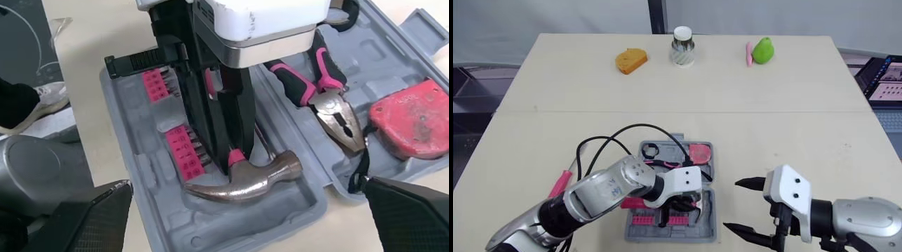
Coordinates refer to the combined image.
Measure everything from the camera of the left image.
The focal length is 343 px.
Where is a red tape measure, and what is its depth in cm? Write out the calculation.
Location: (419, 118)
Edge pixels: (400, 90), (438, 157)
Apparent size = √((438 - 400)² + (157 - 90)²) = 77 px
Actual size ≈ 5.6 cm
Depth = focal length × actual size / apparent size = 343 × 5.6 / 77 = 24.9 cm
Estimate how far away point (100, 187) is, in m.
0.091
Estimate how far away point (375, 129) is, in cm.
24.7
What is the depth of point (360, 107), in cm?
25.8
